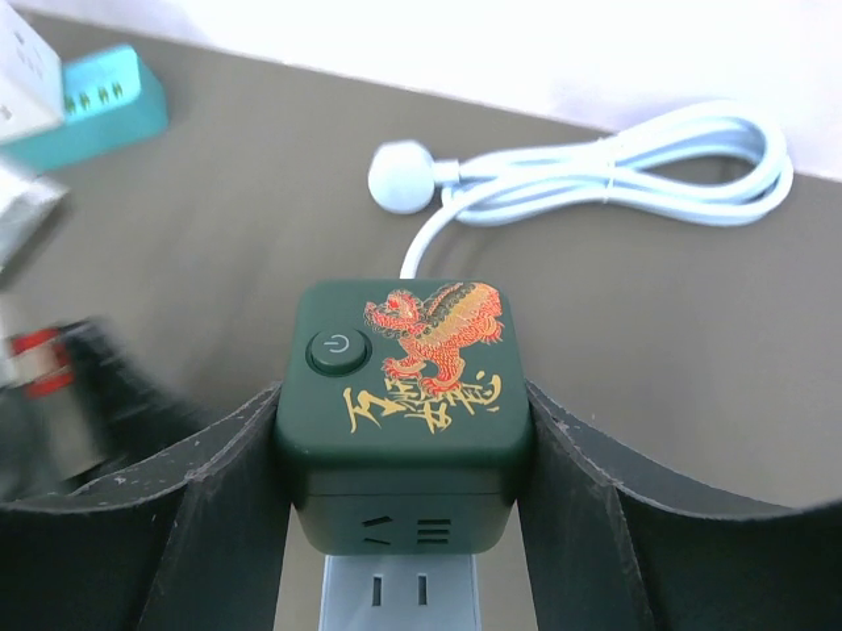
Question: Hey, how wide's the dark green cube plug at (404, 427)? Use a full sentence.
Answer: The real-world width of the dark green cube plug at (404, 427) is close to 53mm.

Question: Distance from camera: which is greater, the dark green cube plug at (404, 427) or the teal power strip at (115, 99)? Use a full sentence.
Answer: Depth comparison of the dark green cube plug at (404, 427) and the teal power strip at (115, 99): the farther is the teal power strip.

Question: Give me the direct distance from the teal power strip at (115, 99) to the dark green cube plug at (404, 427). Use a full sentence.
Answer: The teal power strip at (115, 99) and the dark green cube plug at (404, 427) are 321mm apart.

